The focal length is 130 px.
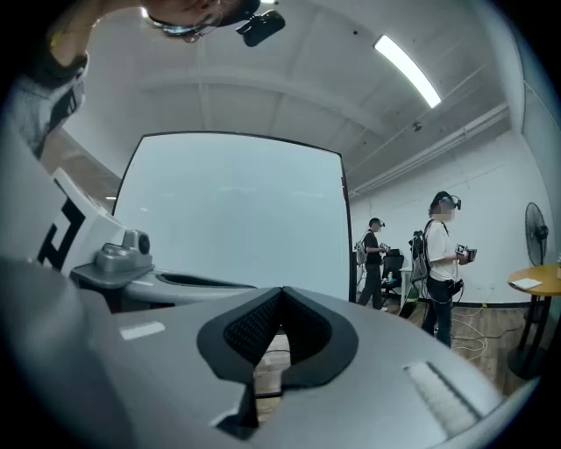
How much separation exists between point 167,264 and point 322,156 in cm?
95.0

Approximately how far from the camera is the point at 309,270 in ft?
1.889

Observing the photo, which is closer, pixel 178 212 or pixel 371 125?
pixel 178 212

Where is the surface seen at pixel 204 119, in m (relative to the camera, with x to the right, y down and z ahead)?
(-1.812, -2.415, 2.355)

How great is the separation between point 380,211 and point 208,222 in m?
4.484

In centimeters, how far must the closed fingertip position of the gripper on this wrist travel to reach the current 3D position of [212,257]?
49.0

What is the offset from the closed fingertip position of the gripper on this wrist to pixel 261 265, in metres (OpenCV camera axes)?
(-0.081, 0.123, 0.431)

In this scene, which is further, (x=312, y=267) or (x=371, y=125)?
(x=371, y=125)

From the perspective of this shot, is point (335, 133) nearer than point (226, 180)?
No

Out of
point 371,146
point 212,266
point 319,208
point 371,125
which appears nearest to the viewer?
point 212,266

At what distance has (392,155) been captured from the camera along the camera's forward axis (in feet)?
8.636

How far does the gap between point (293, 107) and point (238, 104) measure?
1131mm

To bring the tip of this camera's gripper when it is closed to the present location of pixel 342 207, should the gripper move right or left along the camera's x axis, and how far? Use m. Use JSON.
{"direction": "right", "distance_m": 0.326}

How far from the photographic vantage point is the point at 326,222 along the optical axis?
636mm

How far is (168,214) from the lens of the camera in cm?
48.4

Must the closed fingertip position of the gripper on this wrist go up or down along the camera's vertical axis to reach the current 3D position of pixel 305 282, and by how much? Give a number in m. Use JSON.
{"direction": "down", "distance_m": 0.214}

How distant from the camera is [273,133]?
9.394 ft

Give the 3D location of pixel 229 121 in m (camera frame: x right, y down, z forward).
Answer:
(-1.227, -2.347, 2.490)

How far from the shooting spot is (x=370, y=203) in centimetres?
390.2

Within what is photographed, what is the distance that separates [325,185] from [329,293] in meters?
0.547

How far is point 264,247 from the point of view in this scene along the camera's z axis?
21.84 inches

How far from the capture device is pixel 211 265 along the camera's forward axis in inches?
19.36

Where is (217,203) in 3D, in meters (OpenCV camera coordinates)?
(-0.284, -0.089, 0.545)

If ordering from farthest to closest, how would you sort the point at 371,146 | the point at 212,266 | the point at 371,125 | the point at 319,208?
1. the point at 371,146
2. the point at 371,125
3. the point at 319,208
4. the point at 212,266

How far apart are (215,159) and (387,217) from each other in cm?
434.4

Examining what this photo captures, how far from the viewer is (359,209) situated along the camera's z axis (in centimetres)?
428.5

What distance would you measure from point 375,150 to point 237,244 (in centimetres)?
386.2
